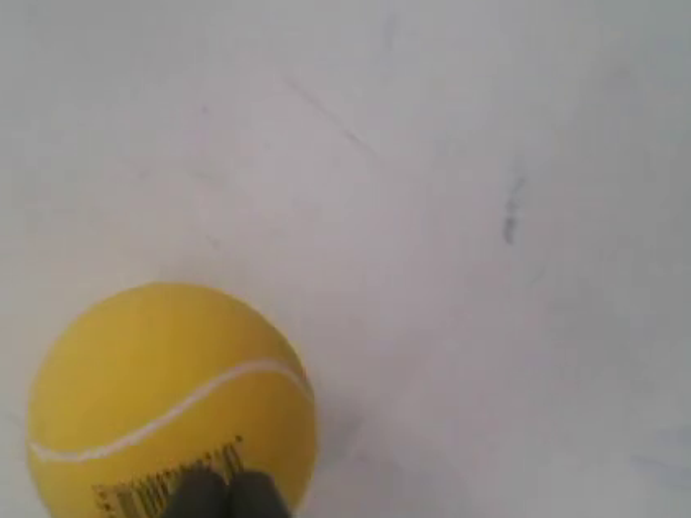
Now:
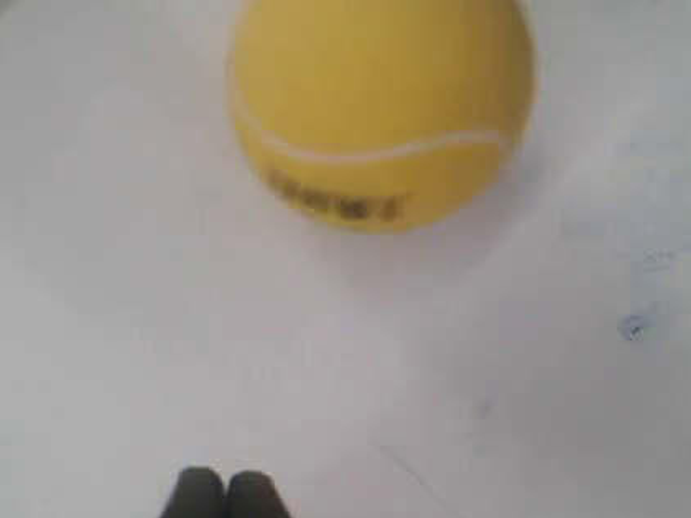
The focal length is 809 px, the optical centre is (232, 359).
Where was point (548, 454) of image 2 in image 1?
[459, 85]
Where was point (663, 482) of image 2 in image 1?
[578, 111]
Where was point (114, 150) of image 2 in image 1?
out of view
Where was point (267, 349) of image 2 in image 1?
out of view
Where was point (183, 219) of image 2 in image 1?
out of view
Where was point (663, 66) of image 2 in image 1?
out of view
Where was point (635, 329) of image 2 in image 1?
out of view
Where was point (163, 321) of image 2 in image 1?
out of view
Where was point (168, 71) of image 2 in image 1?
out of view
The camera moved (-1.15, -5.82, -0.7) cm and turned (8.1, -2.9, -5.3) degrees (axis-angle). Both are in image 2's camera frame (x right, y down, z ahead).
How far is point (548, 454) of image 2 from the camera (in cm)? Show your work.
In image 1: (459, 85)
Lens distortion: small
Corrected for the turn = (459, 85) rotated by (-8.1, 2.9, 5.3) degrees = (514, 227)
Disparity in y = 227 - 454 = -227 px
Pixels from centre = 227 - 359 = -132 px
Depth = (focal length × move down - pixels from centre × move ahead) / disparity = (809 × (-5.82) - (-132) × (-0.7)) / (-227) = (-4708.38 - 92.4) / (-227) = -4800.78 / (-227) = 21.1 cm
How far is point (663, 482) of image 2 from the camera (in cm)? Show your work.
In image 1: (578, 111)
Lens distortion: small
Corrected for the turn = (578, 111) rotated by (-8.1, 2.9, 5.3) degrees = (633, 261)
Disparity in y = 261 - 482 = -221 px
Pixels from centre = 261 - 359 = -98 px
Depth = (focal length × move down - pixels from centre × move ahead) / disparity = (809 × (-5.82) - (-98) × (-0.7)) / (-221) = (-4708.38 - 68.6) / (-221) = -4776.98 / (-221) = 21.6 cm
